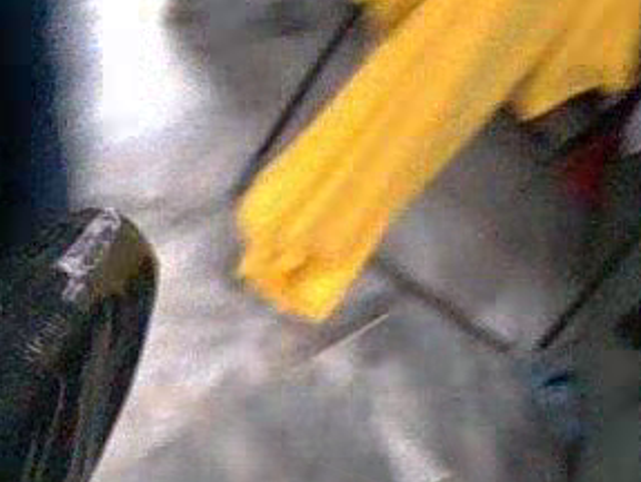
1. Check whether the surface at (380,398) lies at a greater depth than the surface at (525,108).
Yes
2. Of the surface at (416,391) and the surface at (443,12), which has the smaller depth?
The surface at (443,12)
3. Give me the depth of the surface at (264,373). Use meters.
Around 1.06m
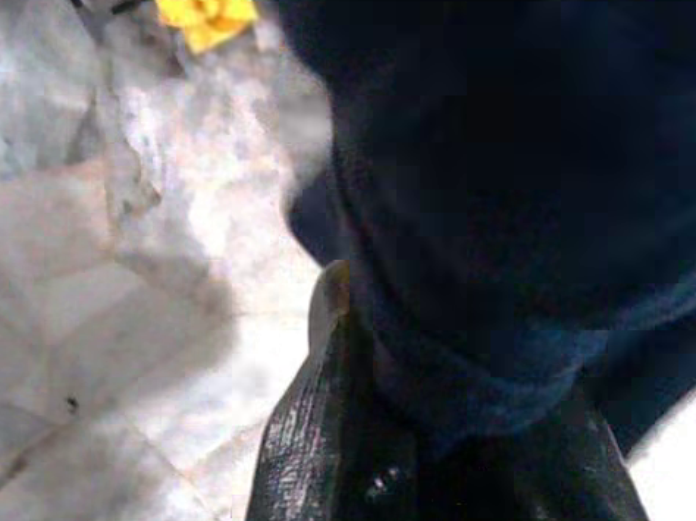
4. Check whether the surface at (187,220) lies at a greater depth than the surface at (602,463).
Yes
5. Of the surface at (113,395) and the surface at (181,172), which has the smaller depth?
The surface at (113,395)
6. Give me the depth of the surface at (144,254). Use meters.
Around 0.90m
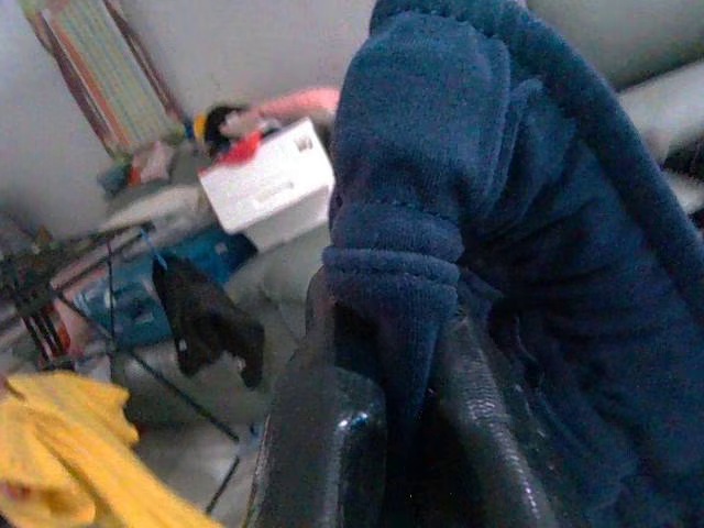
7. Check whether the surface at (303,416) lies at a greater depth than the surface at (576,147).
No
8. Of the surface at (253,367) and the surface at (437,424), which has the smaller depth?
The surface at (437,424)
9. Give me the depth of the surface at (633,507). Use meters.
Around 0.11m
